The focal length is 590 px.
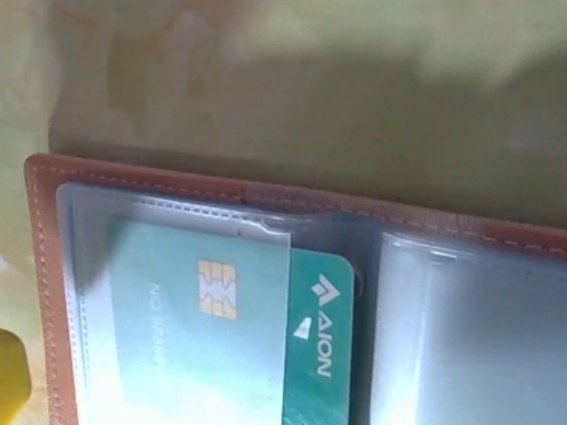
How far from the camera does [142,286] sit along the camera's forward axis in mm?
125

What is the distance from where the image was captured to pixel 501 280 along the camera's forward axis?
8.9 cm

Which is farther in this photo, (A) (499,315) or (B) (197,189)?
(B) (197,189)

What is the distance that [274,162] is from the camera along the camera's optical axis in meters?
0.111

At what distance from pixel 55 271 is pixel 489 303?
10.4 centimetres

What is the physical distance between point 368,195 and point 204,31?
4.3 cm

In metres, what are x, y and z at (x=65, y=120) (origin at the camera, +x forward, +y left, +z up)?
(0.132, 0.050, 0.021)

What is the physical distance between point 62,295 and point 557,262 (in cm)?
11.1

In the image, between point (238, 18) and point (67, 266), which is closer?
point (238, 18)

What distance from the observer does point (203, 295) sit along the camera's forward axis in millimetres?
117

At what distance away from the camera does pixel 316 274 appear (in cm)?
10.3

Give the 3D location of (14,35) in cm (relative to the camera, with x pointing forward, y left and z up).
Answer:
(13.3, 6.2, 4.1)

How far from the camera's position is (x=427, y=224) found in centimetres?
9.8

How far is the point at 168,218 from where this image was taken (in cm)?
11.8

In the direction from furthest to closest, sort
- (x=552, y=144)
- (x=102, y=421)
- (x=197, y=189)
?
(x=102, y=421)
(x=197, y=189)
(x=552, y=144)

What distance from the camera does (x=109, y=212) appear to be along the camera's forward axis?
4.95 inches

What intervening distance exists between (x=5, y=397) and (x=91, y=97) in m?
0.067

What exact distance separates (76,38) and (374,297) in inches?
3.26

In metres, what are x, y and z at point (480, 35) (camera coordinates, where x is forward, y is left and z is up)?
(0.091, -0.029, 0.026)

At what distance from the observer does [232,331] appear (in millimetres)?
115

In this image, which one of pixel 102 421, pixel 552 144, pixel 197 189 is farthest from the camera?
pixel 102 421

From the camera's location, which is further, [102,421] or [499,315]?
[102,421]
